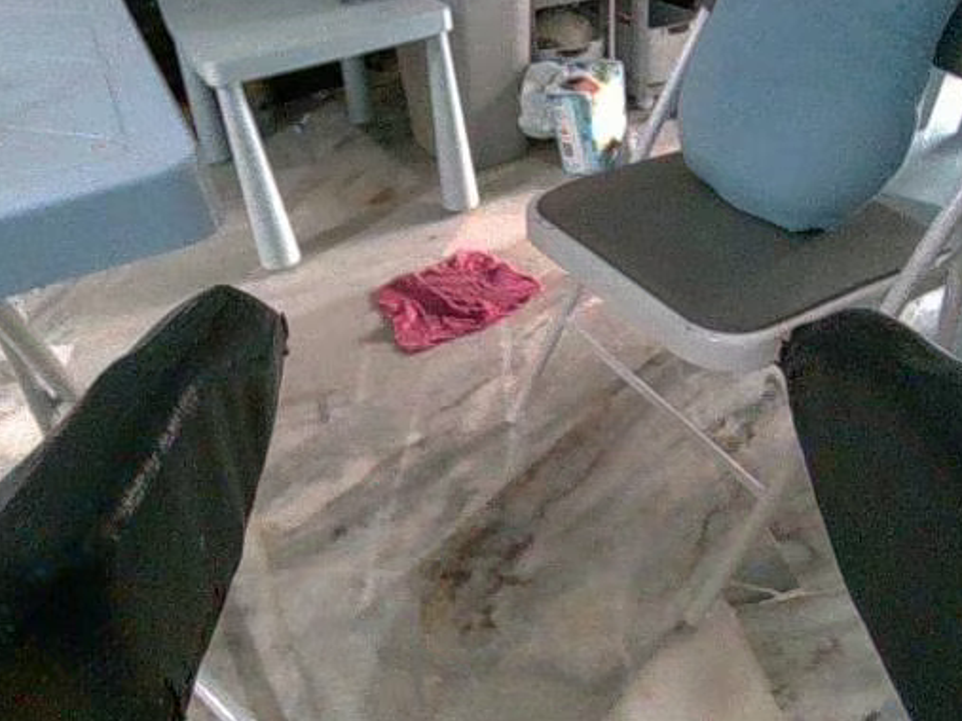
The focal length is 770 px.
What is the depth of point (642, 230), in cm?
84.8
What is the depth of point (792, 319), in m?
0.71
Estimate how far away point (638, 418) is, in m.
1.15
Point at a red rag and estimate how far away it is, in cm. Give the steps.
Position in the image: (454, 295)
Endpoints: (387, 325), (518, 271)
Size in pixels = sqrt((518 - 387)^2 + (325 - 271)^2) = 142 px
Actual size ≈ 27.4 cm
Distance = focal length * actual size / size in pixels = 770 * 27.4 / 142 = 148.6 cm
